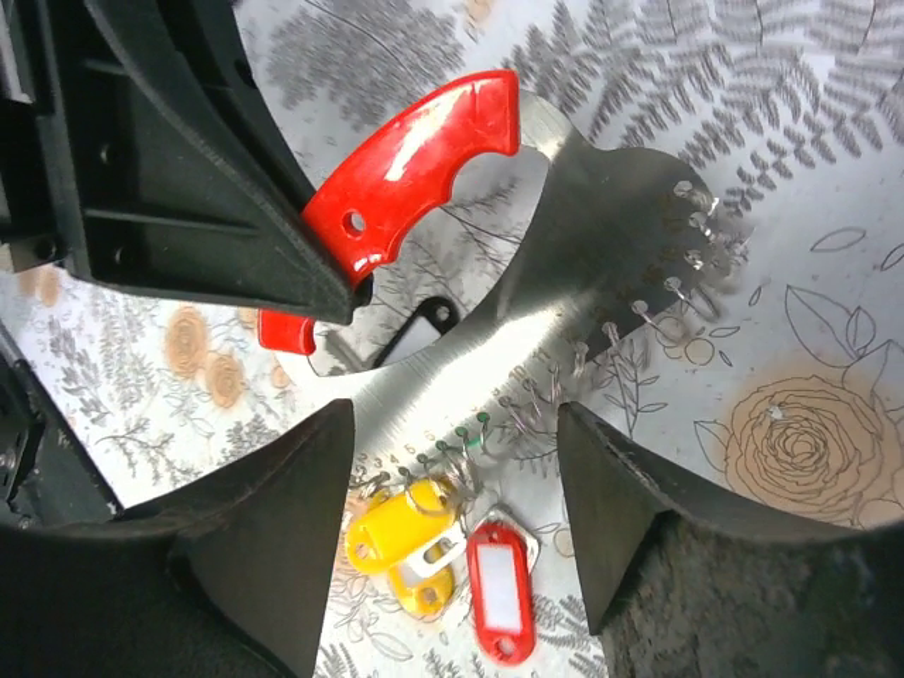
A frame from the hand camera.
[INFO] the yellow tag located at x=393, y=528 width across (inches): 0.9
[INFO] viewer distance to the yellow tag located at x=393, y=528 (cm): 20.4
